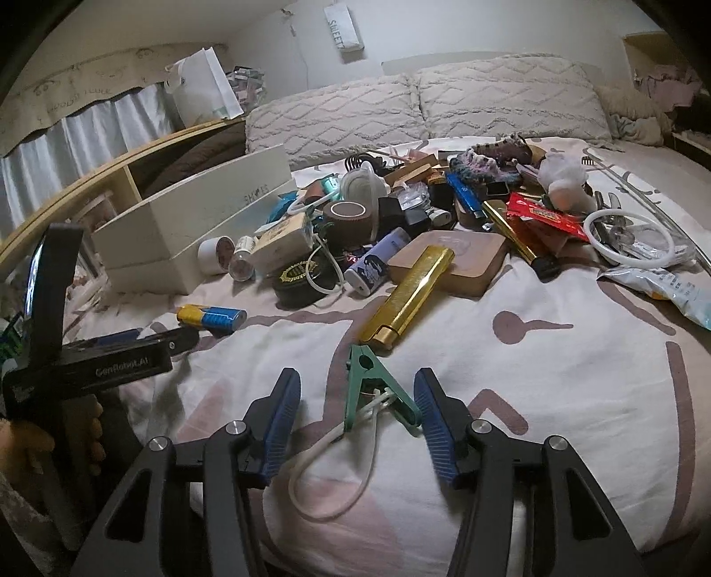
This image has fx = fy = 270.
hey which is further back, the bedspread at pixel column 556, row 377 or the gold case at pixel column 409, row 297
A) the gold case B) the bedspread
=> A)
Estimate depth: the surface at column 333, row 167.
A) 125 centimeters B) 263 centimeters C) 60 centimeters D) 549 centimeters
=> C)
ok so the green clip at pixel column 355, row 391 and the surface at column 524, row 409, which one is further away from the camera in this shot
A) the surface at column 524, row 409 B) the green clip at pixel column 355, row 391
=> B)
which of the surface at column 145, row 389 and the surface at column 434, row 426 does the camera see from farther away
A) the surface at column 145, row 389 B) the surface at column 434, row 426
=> A)
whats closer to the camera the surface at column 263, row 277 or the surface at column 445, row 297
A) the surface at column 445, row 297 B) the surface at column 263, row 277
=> A)
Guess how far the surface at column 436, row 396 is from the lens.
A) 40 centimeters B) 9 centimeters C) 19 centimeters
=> B)
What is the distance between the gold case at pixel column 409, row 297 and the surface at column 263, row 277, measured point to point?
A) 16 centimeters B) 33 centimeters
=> A)
